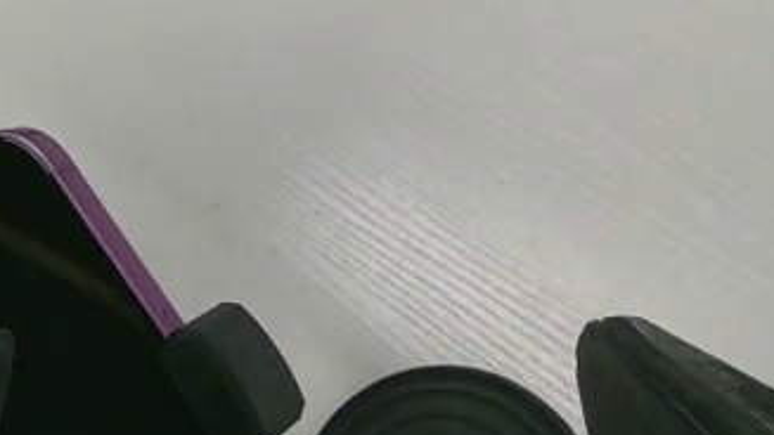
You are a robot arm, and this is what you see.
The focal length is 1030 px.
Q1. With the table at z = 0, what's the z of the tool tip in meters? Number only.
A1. 0.251

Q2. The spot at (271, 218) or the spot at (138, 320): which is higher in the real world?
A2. spot at (138, 320)

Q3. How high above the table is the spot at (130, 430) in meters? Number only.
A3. 0.221

